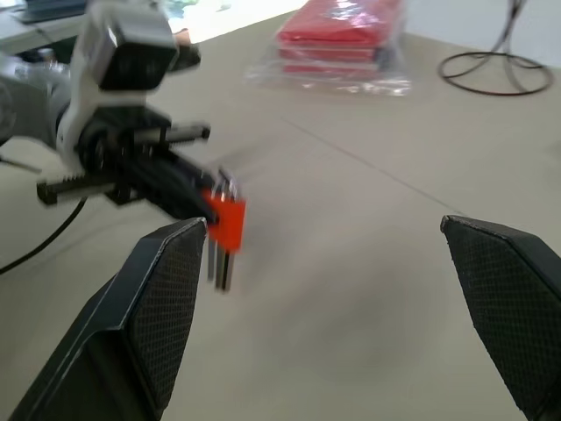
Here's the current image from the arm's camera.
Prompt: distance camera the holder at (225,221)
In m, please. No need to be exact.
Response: approx. 0.21 m

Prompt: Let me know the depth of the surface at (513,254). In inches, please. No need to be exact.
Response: approx. 3 in

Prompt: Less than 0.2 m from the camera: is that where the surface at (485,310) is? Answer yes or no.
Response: yes

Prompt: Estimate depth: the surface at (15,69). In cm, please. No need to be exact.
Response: approx. 25 cm

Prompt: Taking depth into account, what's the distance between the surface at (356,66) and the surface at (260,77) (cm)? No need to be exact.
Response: approx. 15 cm

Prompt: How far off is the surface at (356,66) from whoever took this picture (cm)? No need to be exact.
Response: approx. 54 cm

